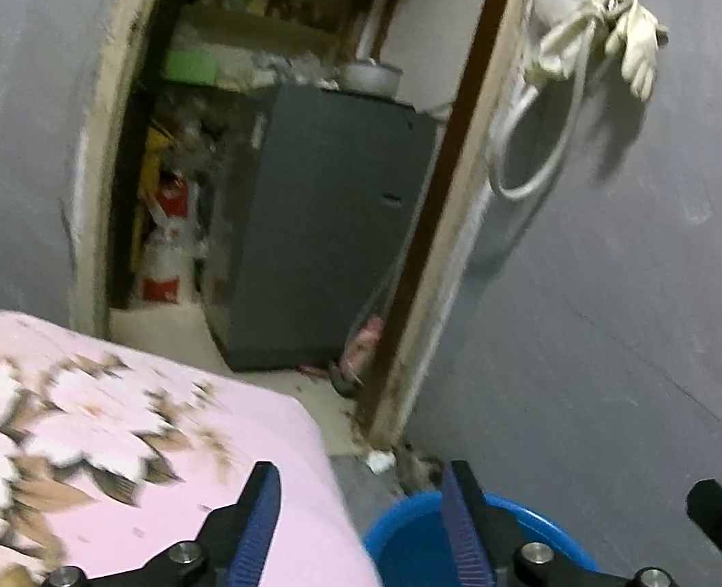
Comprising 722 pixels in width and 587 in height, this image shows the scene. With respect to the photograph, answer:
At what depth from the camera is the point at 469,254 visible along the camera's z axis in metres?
0.903

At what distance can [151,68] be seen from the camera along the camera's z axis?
117.7 centimetres

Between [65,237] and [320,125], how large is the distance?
686mm

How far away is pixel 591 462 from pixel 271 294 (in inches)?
35.91

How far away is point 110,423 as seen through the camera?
0.250m

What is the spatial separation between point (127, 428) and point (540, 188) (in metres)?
0.866

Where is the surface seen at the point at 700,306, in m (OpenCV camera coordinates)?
(0.534, -0.007, 0.503)

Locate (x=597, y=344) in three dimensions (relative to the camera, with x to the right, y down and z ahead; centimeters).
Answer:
(43.3, 7.8, 67.8)

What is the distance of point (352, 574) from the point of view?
0.225 meters

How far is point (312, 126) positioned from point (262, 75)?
102.2 cm

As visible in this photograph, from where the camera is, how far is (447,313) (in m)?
0.946

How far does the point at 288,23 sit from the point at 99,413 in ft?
6.372

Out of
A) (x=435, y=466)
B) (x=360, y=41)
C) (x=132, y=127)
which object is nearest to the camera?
(x=435, y=466)

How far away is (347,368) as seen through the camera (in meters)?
1.290

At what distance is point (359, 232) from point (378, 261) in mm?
117

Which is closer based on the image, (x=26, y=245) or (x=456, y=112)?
(x=26, y=245)

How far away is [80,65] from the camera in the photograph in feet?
1.527

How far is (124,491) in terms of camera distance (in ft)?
0.709

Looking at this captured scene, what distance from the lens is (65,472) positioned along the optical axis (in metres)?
0.206

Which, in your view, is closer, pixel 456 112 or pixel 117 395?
pixel 117 395

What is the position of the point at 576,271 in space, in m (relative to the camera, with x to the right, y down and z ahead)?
(0.415, -0.055, 0.737)

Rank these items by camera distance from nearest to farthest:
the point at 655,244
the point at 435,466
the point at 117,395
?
the point at 117,395, the point at 655,244, the point at 435,466

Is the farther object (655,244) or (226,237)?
(226,237)
